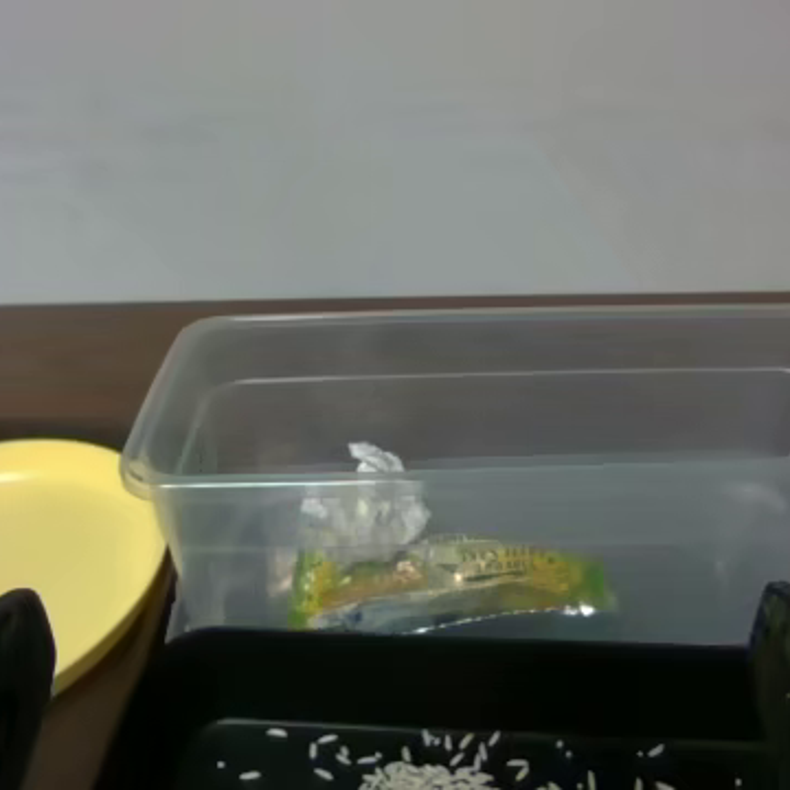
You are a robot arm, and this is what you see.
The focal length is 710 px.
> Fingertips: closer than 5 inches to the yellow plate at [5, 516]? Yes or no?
no
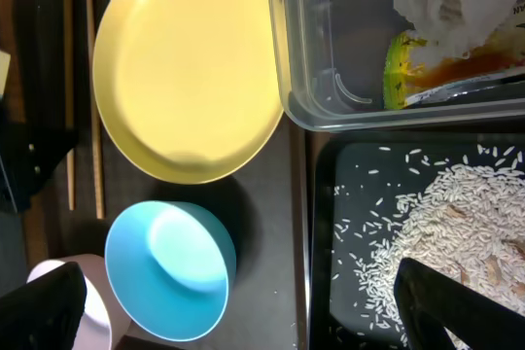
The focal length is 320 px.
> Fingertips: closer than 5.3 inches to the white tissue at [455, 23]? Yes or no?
no
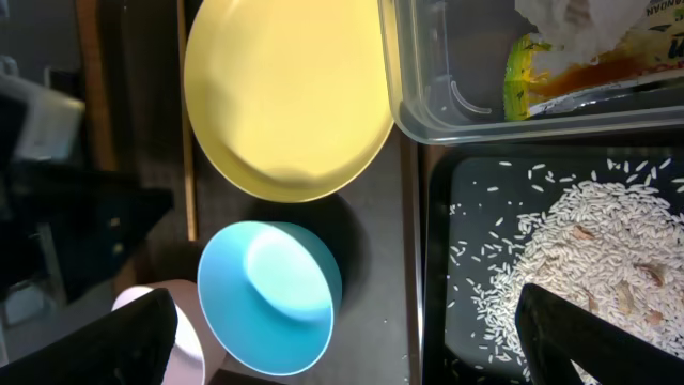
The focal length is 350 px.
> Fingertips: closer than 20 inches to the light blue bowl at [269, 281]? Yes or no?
yes
